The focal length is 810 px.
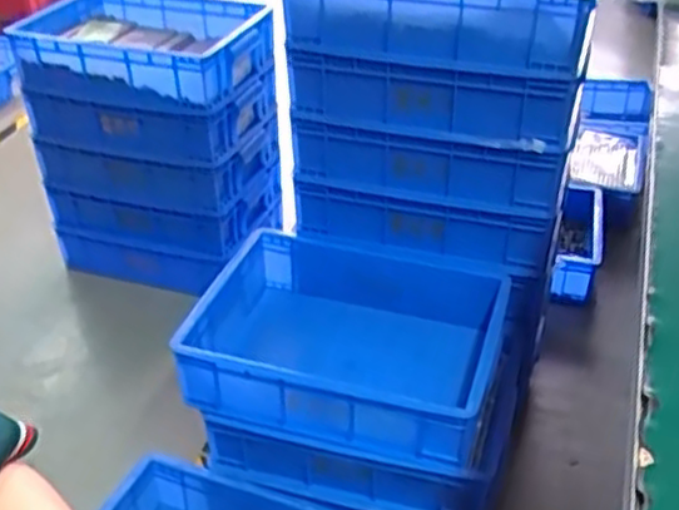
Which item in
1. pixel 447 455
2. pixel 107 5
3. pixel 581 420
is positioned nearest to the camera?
pixel 447 455

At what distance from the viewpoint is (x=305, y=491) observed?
1.127 metres

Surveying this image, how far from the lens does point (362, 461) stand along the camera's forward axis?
1.064 meters

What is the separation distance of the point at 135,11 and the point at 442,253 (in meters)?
0.856

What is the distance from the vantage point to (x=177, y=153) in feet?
4.824

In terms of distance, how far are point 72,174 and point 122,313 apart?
350 mm

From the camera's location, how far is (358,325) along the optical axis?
1.285m

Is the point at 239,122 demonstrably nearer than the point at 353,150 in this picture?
No

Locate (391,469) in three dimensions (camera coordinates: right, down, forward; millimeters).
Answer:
(68, 278, 1056)

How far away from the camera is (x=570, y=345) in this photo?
1.477 meters

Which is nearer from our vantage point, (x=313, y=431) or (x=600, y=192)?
(x=313, y=431)

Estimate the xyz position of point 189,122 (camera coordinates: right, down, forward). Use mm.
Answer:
(-262, -233, 1440)

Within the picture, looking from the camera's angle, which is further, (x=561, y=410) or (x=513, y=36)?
(x=561, y=410)

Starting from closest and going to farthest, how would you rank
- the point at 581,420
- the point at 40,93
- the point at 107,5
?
the point at 581,420
the point at 40,93
the point at 107,5

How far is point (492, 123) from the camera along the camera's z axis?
3.553 feet

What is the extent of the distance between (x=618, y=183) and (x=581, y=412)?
675 millimetres

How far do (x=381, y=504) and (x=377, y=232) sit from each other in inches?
15.60

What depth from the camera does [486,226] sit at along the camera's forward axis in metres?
1.168

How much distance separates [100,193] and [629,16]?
1775mm

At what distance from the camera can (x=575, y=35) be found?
975 mm

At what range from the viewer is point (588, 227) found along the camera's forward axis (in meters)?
1.748

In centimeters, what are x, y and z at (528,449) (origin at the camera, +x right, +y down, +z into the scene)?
(31.1, 32.0, 133.4)

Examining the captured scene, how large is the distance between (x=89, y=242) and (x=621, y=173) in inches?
45.90
